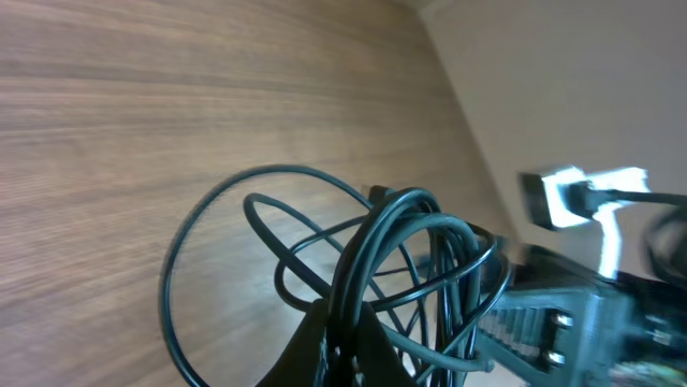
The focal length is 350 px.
need distance the spot at (391,354) to the spot at (70,72)
Report lengths in inches. A rough figure will do. Format: JSON
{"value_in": 13}
Is the spot at (391,354) in excess of 4 inches from the lens? Format: JSON
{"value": false}
How far away does the spot at (595,128) sit from the point where this was shot, in inches? A rough figure will do. Format: JSON
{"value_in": 27}
